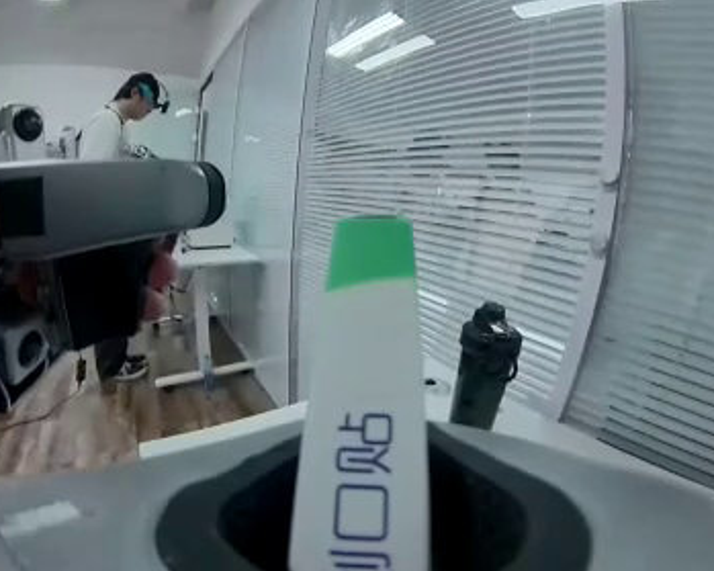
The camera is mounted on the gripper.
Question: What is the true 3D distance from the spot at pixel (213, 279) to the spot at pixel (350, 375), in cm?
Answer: Best guess: 284.8 cm.

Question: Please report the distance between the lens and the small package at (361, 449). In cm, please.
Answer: Maybe 7.2 cm.

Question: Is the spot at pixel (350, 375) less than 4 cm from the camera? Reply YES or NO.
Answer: NO

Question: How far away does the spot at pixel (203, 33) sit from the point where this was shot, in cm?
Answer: About 283.6 cm from the camera.

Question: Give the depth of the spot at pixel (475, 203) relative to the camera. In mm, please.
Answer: 606 mm.

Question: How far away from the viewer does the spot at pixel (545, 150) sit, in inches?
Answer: Somewhere near 18.6 in.

